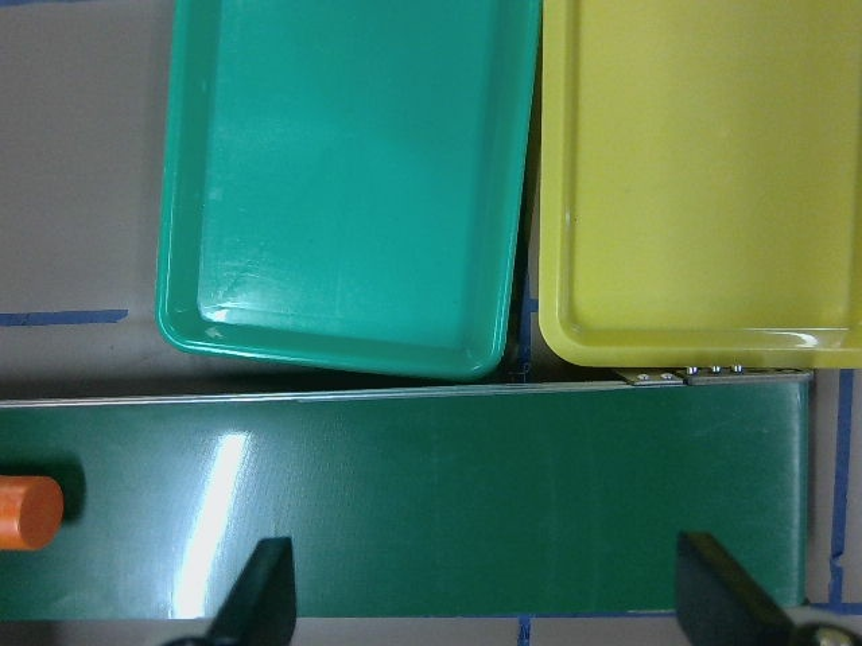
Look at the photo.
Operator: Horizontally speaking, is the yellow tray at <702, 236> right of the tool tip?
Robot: yes
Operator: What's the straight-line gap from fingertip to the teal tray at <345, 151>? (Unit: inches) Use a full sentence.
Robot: The straight-line distance between the gripper tips and the teal tray at <345, 151> is 14.1 in.
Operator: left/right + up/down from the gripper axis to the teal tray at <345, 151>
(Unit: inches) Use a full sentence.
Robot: The gripper should go 3.0 in to the left and 5.9 in up.
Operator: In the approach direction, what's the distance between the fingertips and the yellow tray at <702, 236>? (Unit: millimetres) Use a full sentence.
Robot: Moving straight along its axis, the tool tip reaches the level of the yellow tray at <702, 236> after 305 mm.
